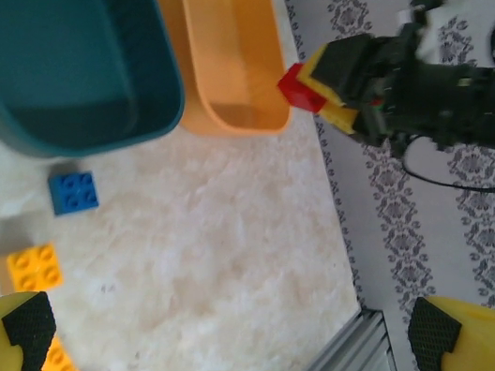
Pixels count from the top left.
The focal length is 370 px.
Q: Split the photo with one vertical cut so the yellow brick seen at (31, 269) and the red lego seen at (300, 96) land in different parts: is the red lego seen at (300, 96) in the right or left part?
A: right
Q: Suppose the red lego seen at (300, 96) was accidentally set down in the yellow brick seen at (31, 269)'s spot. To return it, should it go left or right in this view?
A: right
